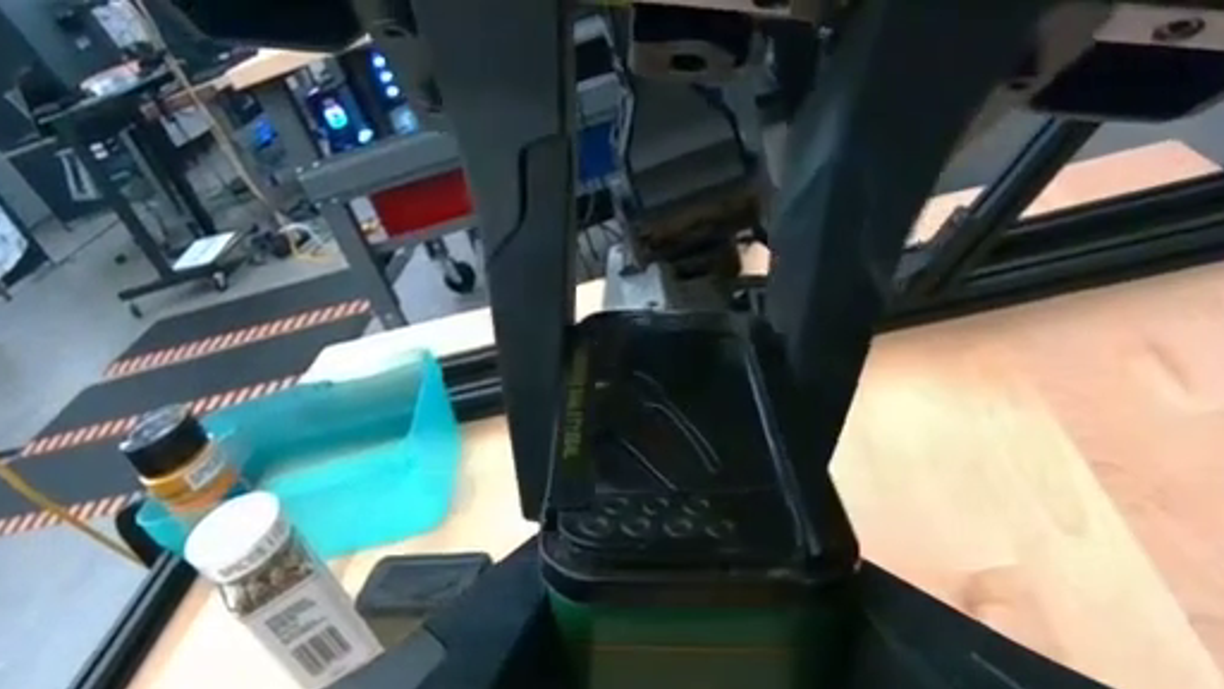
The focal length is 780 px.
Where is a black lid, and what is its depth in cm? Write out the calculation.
Position in the image: (168, 438)
Edges: (132, 465), (194, 416)
Apparent span = sqrt((194 - 132)^2 + (465 - 416)^2) = 79 px
Actual span ≈ 4.3 cm
Depth = focal length * actual span / apparent span = 780 * 4.3 / 79 = 42.5 cm
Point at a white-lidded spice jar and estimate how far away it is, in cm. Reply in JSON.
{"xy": [247, 551], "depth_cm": 33.7}
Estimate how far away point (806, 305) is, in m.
0.104
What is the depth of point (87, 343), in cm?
383.3
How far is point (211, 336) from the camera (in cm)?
336.1
